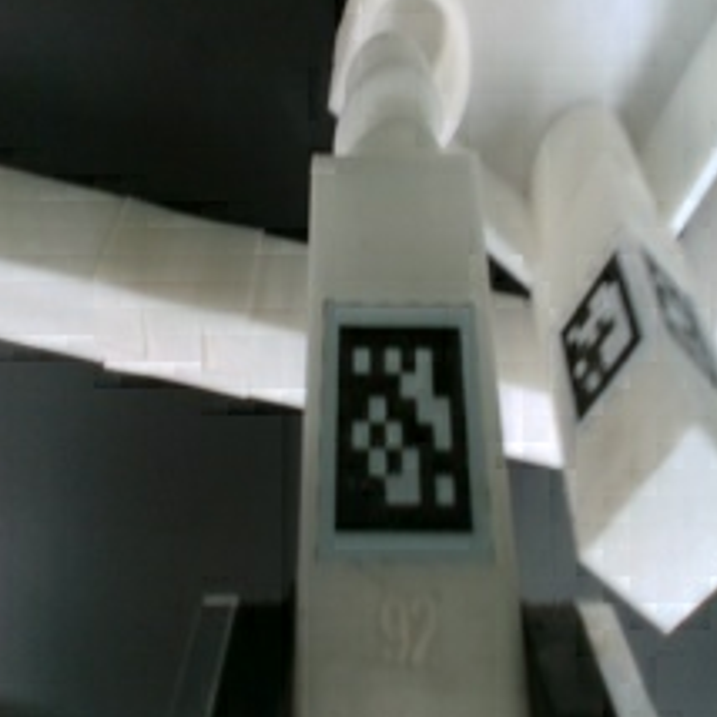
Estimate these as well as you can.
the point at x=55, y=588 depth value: 0.29 meters
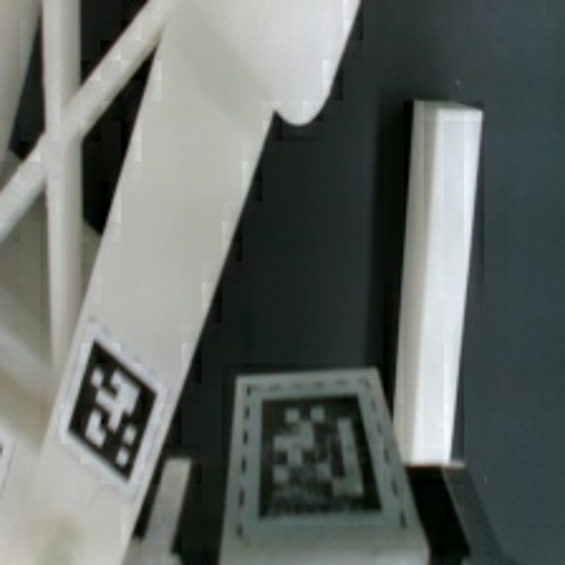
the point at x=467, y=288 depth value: 0.22 meters
